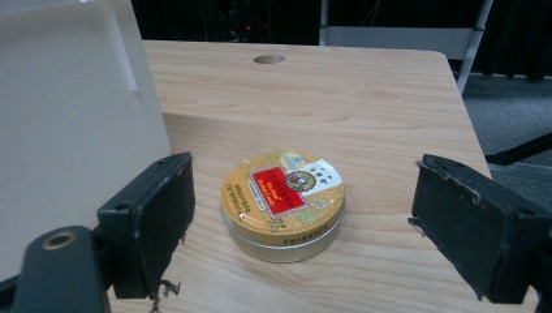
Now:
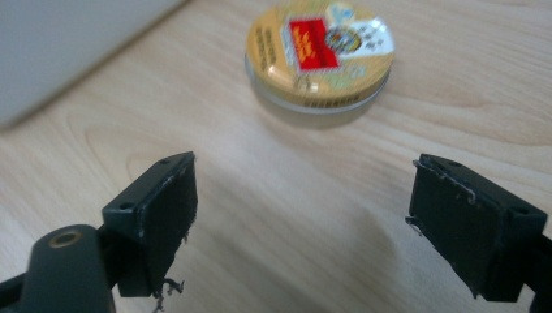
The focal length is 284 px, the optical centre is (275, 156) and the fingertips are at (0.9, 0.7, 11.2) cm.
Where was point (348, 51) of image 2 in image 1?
[307, 188]
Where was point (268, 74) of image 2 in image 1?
[246, 222]
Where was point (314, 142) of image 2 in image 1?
[300, 276]
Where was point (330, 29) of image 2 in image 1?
[288, 174]
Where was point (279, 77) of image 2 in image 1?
[256, 223]
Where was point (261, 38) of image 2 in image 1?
[232, 192]
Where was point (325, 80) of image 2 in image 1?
[296, 217]
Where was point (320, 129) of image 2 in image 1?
[302, 261]
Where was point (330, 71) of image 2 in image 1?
[297, 208]
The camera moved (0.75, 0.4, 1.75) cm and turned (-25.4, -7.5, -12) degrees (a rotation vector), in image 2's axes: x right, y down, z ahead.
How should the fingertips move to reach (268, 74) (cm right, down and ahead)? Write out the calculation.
Same point in image 1: (246, 222)
Lens distortion: small
With the camera's turn undone = (246, 222) rotated by (25.4, 7.5, 12) degrees = (284, 91)
Parallax in y = 91 - 74 = 17 px
Pixels from centre = 91 - 156 = -65 px
Depth = (focal length * move down - pixels from centre * move ahead) / parallax = (284 * 0.4 - (-65) * 1.75) / 17 = (113.6 - (-113.75)) / 17 = 227.35 / 17 = 13.4 cm
Right of the camera = (x - centre x) * depth / focal length = (268 - 275) * 13.4 / 284 = -0.3 cm
Down from the camera = (y - centre y) * depth / focal length = (74 - 156) * 13.4 / 284 = -3.9 cm
Offset = (right, down, depth) - fingertips = (-0.3, -3.9, 13.4) - (0.9, 0.7, 11.2) = (-1.2, -4.6, 2.2) cm
Between the fingers? no
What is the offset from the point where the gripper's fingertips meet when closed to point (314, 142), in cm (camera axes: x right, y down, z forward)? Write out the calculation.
Same point in image 1: (300, 276)
Lens distortion: small
With the camera's turn undone = (300, 276) rotated by (25.4, 7.5, 12) degrees = (324, 151)
Parallax in x = 324 - 314 = 10 px
Pixels from centre = 324 - 275 = 49 px
Depth = (focal length * move right - pixels from centre * move ahead) / parallax = (284 * 0.75 - 49 * 1.75) / 10 = (213 - 85.75) / 10 = 127.25 / 10 = 12.7 cm
Right of the camera = (x - centre x) * depth / focal length = (314 - 275) * 12.7 / 284 = 1.7 cm
Down from the camera = (y - centre y) * depth / focal length = (142 - 156) * 12.7 / 284 = -0.6 cm
Offset = (right, down, depth) - fingertips = (1.7, -0.6, 12.7) - (0.9, 0.7, 11.2) = (0.8, -1.3, 1.5) cm
Between the fingers? no
